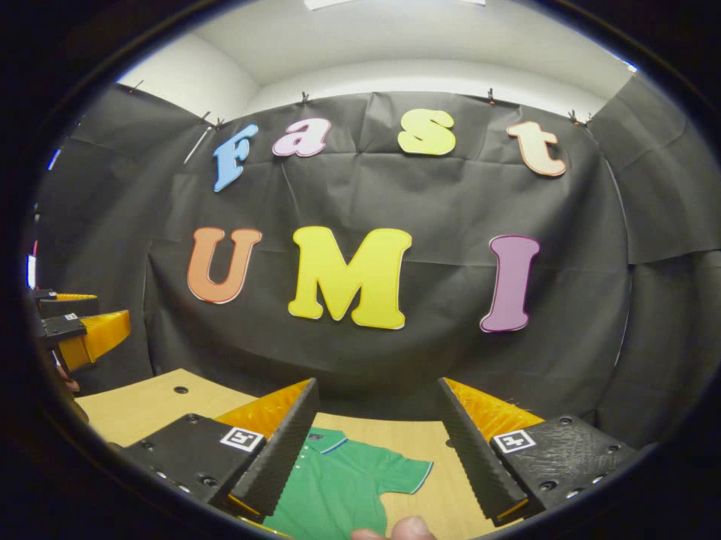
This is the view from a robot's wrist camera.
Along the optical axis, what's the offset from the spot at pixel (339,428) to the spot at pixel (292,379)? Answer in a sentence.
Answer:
Depth-wise, the spot at pixel (292,379) exceeds the spot at pixel (339,428) by 123 millimetres.
